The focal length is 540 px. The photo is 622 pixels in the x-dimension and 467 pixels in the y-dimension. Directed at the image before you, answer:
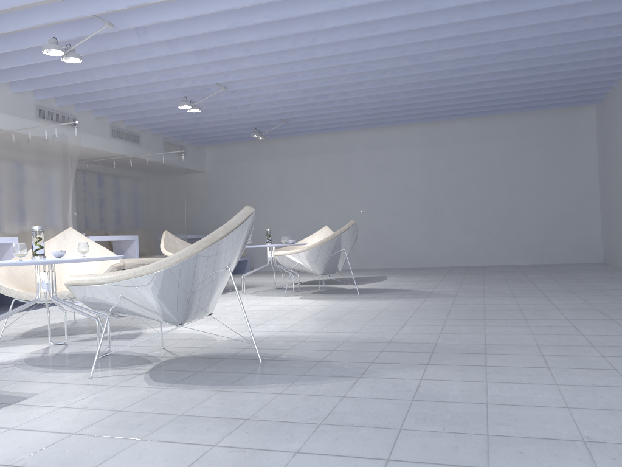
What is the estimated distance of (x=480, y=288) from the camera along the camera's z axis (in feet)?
18.1

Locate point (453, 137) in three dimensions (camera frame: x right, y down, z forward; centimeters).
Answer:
(247, -165, 930)

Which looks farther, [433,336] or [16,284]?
[16,284]

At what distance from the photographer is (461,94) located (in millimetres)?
7477

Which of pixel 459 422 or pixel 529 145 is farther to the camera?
pixel 529 145

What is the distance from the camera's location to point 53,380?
7.95 feet

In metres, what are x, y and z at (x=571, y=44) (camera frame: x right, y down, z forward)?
(2.80, -2.03, 5.78)

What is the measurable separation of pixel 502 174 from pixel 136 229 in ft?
19.8

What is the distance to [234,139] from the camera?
33.0 ft

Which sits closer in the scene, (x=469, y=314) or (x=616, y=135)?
(x=469, y=314)

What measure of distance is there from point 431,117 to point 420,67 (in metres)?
2.80

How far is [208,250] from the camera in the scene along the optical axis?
239cm

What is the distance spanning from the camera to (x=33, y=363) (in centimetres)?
281

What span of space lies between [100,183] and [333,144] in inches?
162

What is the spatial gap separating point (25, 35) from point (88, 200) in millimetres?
3909

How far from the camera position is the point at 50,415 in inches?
75.4

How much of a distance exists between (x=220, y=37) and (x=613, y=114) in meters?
5.61

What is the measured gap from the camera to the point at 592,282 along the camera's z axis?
18.4ft

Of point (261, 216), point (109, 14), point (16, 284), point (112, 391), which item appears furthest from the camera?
point (261, 216)

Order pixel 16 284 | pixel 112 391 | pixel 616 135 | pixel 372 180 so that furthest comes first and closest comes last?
1. pixel 372 180
2. pixel 616 135
3. pixel 16 284
4. pixel 112 391

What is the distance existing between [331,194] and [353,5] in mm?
5726

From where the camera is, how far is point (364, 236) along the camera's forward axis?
9.79 m

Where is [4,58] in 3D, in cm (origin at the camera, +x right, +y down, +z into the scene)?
(-310, -177, 546)
